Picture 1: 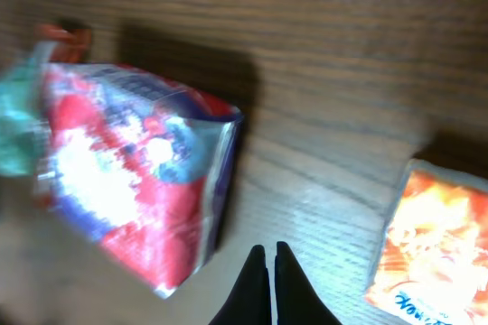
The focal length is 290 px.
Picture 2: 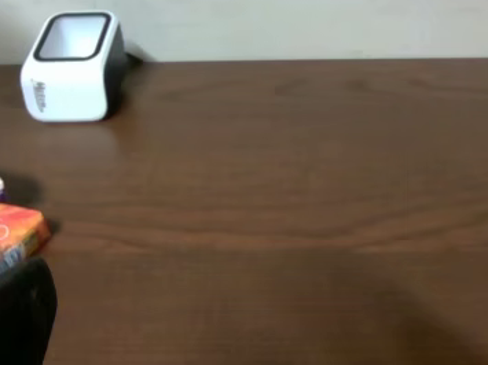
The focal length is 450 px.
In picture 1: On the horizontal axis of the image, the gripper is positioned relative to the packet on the left.
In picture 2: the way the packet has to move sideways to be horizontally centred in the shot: right.
